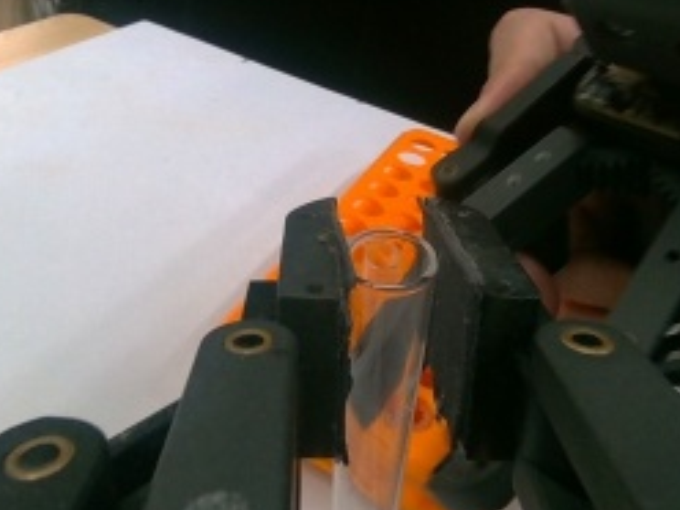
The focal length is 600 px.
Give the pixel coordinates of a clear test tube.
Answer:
(385, 366)

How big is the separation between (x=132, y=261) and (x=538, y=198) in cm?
24.6

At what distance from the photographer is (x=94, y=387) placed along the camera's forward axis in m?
0.266

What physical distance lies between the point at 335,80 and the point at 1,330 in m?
1.029

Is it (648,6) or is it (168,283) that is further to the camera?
(168,283)

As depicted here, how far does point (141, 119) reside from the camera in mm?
449

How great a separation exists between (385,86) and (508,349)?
3.717 feet

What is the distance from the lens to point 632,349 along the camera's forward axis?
0.241 feet

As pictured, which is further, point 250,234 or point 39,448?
point 250,234

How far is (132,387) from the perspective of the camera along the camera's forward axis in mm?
270

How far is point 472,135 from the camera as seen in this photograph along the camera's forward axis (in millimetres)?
170

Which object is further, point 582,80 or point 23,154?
point 23,154

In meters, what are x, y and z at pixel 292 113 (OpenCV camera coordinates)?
(-0.041, -0.119, 0.497)

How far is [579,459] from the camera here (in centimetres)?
6.3

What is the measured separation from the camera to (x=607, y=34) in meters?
0.133

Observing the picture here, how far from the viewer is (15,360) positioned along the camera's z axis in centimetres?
26.9

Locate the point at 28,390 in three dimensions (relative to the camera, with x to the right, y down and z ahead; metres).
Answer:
(-0.138, 0.060, 0.259)

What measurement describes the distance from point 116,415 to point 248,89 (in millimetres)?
336
